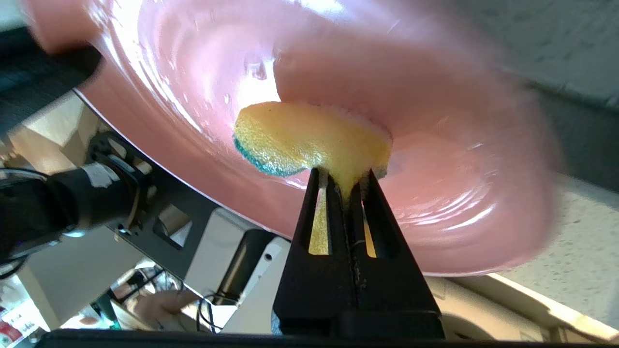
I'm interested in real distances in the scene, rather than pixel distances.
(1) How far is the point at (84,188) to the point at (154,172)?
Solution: 0.080 m.
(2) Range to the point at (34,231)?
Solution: 0.330 m.
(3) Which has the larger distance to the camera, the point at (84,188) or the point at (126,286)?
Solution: The point at (126,286).
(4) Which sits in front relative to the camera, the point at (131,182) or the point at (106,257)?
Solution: The point at (131,182).
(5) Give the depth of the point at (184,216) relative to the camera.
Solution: 0.427 m.
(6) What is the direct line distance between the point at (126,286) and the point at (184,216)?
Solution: 1.620 m.
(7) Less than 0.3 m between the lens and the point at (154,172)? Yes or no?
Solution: No.
